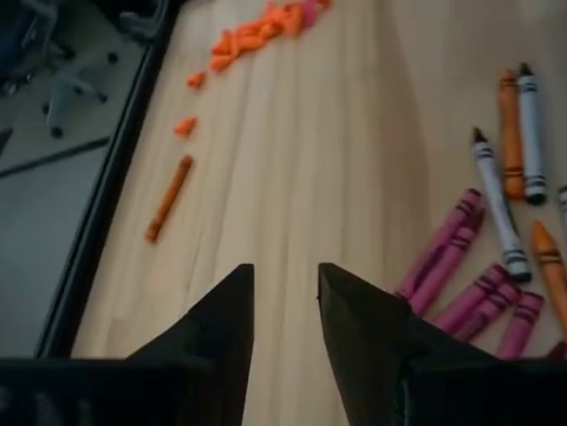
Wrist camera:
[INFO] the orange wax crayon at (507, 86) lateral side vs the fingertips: Right.
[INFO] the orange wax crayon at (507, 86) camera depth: 8.6 inches.
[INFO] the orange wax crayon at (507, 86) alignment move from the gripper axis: 5.2 inches right and 2.0 inches up.
